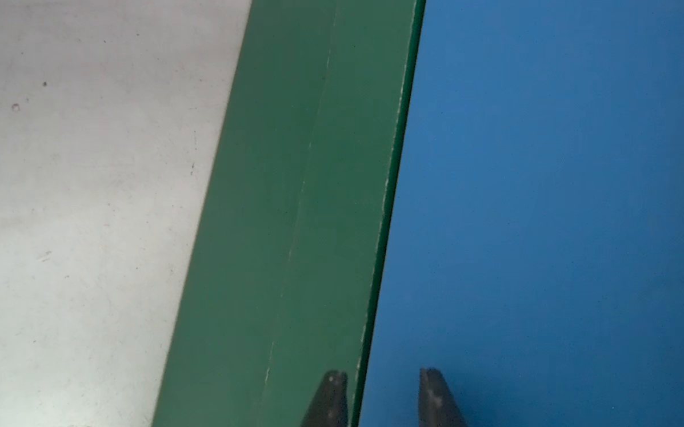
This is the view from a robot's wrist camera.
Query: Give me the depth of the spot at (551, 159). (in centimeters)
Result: 8.9 centimeters.
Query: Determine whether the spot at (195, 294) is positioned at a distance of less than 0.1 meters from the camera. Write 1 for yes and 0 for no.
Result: 0
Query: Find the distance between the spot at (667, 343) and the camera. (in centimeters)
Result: 7.1 centimeters.
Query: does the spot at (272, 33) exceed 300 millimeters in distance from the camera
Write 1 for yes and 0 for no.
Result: 0
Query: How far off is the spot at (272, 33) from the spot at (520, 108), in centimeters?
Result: 13.5 centimeters.
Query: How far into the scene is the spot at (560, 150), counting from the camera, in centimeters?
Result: 8.8 centimeters.
